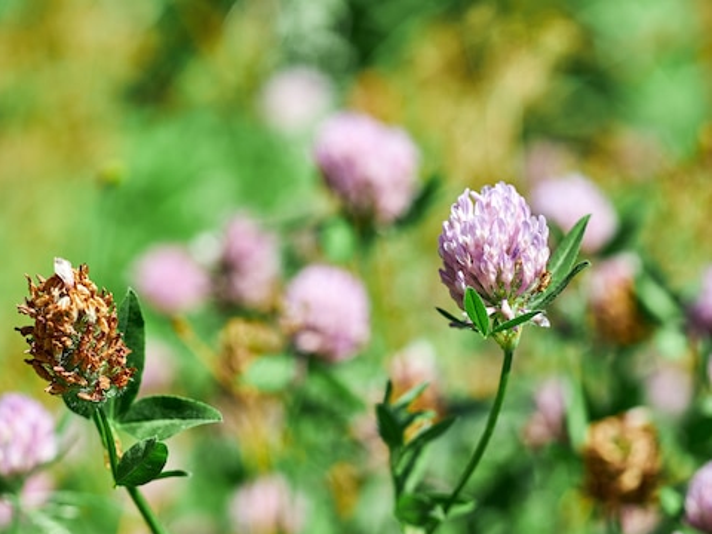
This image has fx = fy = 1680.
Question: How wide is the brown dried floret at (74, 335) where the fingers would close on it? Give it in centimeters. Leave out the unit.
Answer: 2

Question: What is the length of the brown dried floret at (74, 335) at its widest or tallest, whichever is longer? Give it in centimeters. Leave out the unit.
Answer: 3

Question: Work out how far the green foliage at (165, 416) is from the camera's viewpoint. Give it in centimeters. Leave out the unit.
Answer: 32

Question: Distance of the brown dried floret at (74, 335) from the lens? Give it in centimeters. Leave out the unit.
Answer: 30

